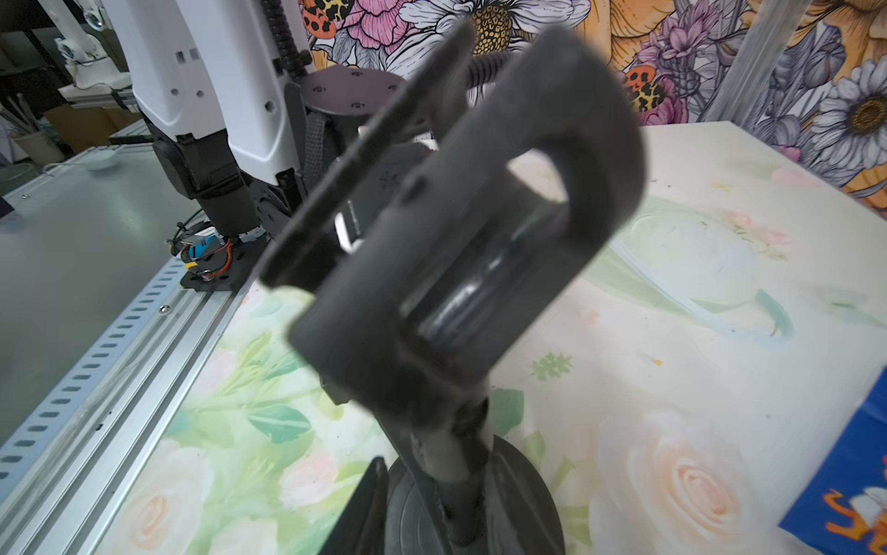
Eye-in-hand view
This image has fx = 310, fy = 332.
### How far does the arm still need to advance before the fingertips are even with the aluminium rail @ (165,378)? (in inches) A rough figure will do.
About 6 inches along the axis.

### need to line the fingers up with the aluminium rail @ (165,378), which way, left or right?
Left, that's it.

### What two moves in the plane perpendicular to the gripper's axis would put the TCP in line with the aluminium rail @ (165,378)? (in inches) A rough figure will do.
The gripper should go 10 inches left and 4 inches down.

